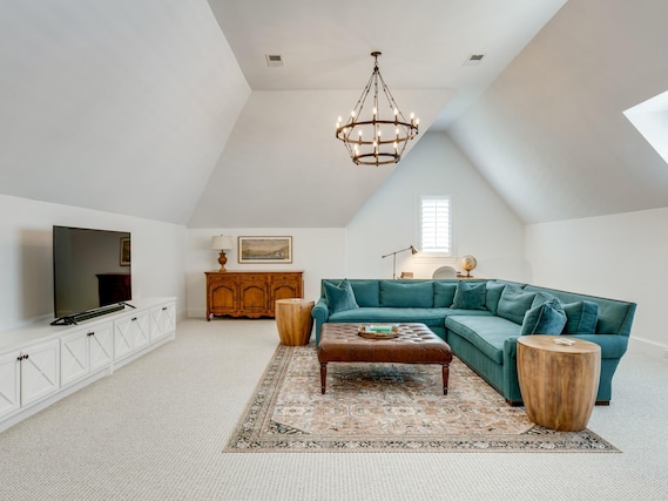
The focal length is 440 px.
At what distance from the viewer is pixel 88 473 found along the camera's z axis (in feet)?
8.33

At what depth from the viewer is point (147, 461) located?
2684 mm

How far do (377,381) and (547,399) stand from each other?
1597 millimetres

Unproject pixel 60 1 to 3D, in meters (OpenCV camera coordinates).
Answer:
(-1.71, -1.56, 2.69)

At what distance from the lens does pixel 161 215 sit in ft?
22.5

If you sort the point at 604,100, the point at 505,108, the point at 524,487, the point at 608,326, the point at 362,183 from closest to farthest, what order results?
the point at 524,487 → the point at 608,326 → the point at 604,100 → the point at 505,108 → the point at 362,183

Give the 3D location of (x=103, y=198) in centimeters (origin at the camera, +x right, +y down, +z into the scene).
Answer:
(-270, -61, 505)

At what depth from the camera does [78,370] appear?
153 inches

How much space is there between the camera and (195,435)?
3.07 metres

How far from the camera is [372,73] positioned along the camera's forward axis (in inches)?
212

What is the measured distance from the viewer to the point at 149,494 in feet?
7.64

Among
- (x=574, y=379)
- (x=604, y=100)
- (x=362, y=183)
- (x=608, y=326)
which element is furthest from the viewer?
(x=362, y=183)

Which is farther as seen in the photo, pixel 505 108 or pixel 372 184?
pixel 372 184

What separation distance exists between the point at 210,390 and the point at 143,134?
9.17 feet

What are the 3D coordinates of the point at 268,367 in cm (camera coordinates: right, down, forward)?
(-72, 129, 478)

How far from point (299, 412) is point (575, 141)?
15.2 ft

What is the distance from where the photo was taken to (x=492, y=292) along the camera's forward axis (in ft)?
19.1

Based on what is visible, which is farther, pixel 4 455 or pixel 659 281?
pixel 659 281

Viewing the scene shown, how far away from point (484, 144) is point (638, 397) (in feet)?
15.6

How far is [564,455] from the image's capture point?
2.82 meters

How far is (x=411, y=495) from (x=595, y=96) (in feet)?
14.2

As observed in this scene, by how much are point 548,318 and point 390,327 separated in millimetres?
1485

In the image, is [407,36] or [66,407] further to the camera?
[407,36]
